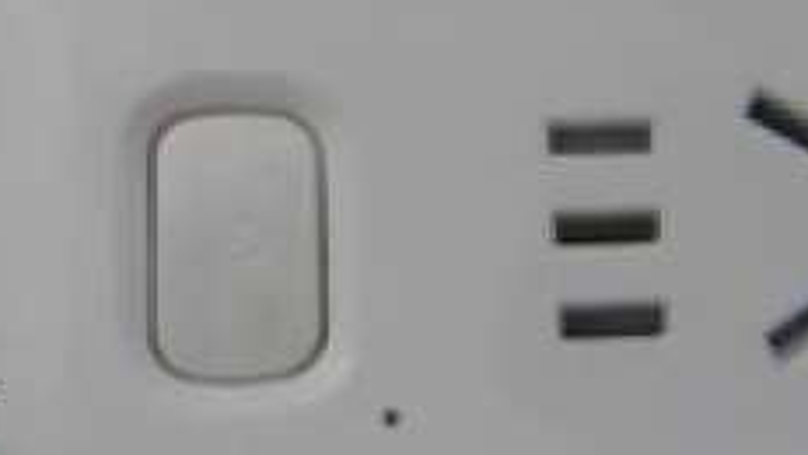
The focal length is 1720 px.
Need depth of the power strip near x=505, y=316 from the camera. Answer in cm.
11.2 centimetres

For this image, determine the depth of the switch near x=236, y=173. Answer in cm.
11.2 centimetres

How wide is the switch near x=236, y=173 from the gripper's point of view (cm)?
1.1 centimetres

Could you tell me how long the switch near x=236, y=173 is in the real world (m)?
0.017 metres

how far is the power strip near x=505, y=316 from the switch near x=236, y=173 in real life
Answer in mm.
20 millimetres

